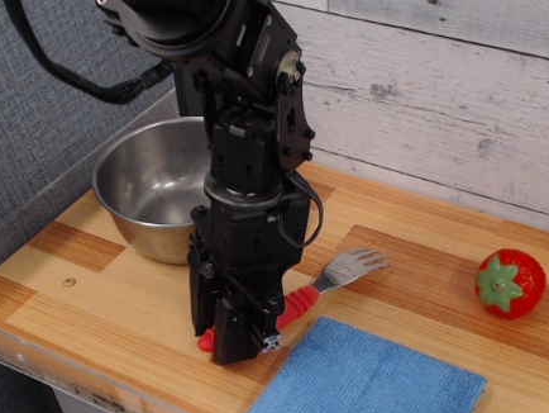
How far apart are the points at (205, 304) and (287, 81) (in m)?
0.158
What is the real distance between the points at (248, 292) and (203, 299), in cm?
6.2
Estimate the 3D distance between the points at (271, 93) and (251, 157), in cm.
4.1
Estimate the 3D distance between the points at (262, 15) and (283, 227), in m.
0.118
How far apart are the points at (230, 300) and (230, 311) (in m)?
0.008
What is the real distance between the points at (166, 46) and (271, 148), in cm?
10.3
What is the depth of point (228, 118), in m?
0.374
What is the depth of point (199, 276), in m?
0.439
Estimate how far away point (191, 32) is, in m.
0.272
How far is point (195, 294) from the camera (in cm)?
44.7
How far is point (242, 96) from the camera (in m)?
0.341
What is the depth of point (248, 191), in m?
0.384
